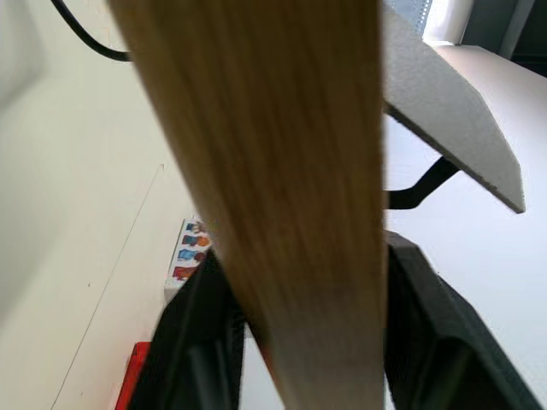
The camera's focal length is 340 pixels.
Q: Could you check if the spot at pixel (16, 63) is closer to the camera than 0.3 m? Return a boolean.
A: True
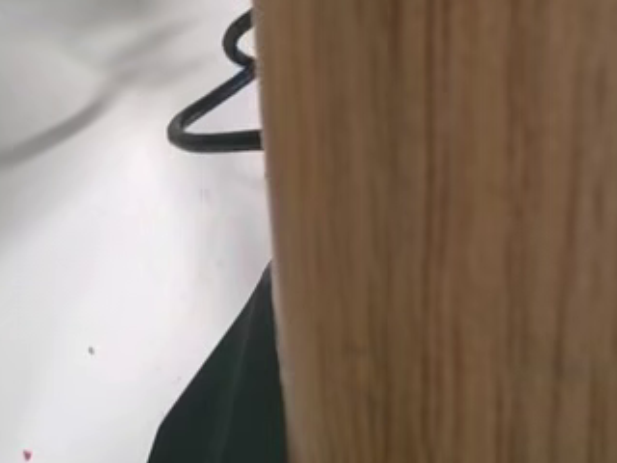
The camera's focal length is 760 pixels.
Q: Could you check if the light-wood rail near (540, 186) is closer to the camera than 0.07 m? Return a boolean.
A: True
